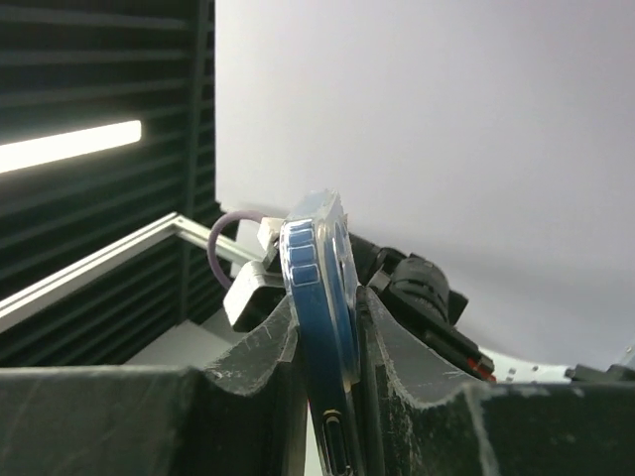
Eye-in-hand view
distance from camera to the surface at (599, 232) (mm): 636
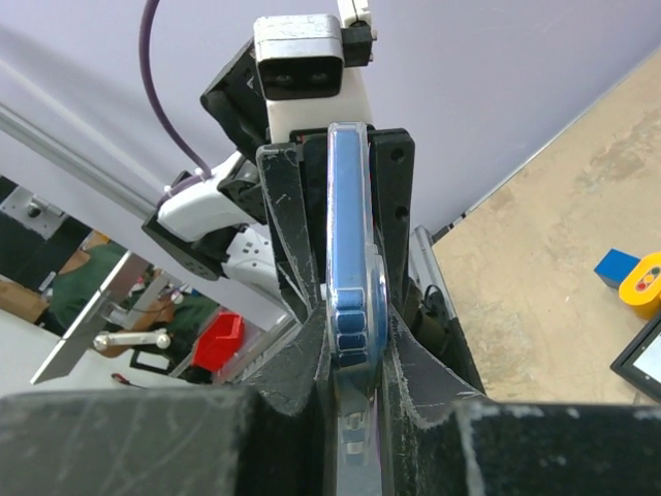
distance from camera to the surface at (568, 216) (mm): 588
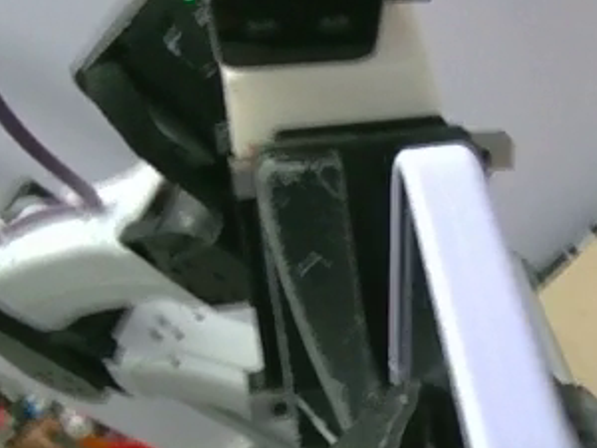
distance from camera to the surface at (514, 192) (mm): 801
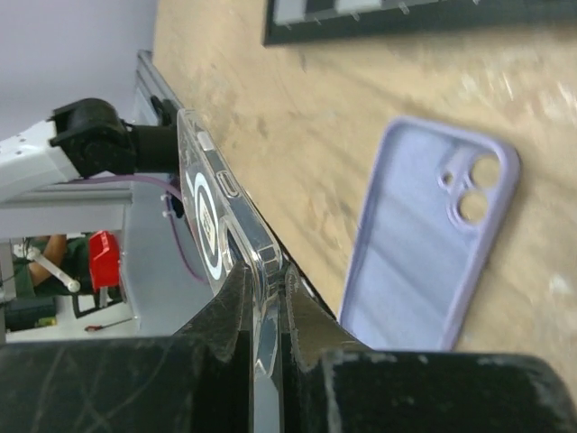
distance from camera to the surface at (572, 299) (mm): 160
